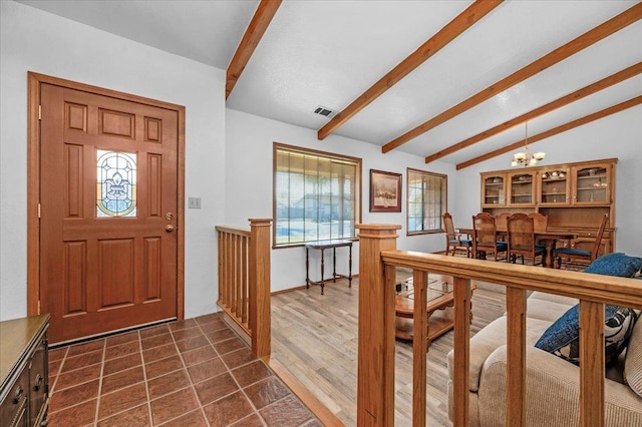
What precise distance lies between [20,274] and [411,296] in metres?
3.21

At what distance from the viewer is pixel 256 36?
2.23 metres

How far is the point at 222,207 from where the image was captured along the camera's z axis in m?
2.90

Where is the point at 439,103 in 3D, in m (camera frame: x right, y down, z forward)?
(1.75, -1.62, 3.95)

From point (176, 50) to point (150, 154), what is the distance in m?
1.02

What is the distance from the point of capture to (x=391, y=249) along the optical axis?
3.67 feet

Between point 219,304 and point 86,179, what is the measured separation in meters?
1.62

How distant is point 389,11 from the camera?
90.7 inches

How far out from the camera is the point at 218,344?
86.7 inches

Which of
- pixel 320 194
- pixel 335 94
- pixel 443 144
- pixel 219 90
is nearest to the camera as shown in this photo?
pixel 219 90

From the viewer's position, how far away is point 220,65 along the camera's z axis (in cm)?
280

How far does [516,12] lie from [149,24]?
3257 millimetres

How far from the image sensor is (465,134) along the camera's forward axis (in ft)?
17.3

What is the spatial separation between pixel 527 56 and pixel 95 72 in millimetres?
4446

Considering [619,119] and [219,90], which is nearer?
[219,90]

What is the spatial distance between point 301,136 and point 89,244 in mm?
2829

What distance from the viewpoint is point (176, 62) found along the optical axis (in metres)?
2.60

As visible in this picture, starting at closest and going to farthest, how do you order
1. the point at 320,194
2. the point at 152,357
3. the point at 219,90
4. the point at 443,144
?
the point at 152,357
the point at 219,90
the point at 320,194
the point at 443,144

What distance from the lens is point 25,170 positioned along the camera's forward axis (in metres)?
2.00

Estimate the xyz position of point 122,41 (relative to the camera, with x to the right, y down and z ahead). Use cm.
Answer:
(-174, -151, 235)

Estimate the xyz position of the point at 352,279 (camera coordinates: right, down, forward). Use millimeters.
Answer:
(545, 1133, 4609)

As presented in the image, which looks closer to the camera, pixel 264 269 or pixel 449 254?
pixel 264 269
